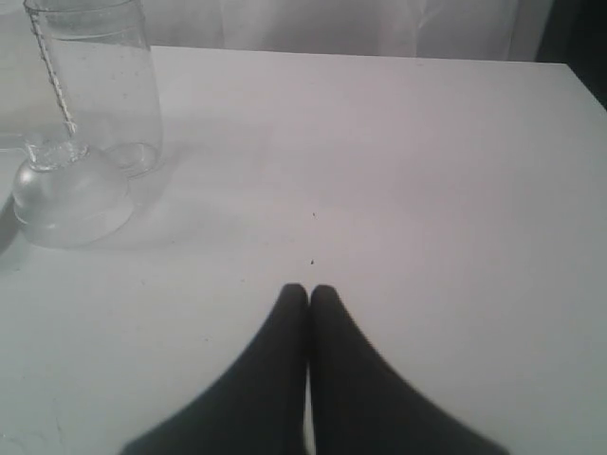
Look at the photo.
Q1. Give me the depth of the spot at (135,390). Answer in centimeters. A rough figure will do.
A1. 27

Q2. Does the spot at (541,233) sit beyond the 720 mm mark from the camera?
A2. no

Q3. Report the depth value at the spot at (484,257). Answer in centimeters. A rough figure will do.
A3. 36

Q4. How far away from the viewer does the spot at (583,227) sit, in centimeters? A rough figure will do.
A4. 39

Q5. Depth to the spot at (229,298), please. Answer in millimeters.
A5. 327

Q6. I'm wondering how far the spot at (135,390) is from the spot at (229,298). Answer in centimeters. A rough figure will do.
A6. 8

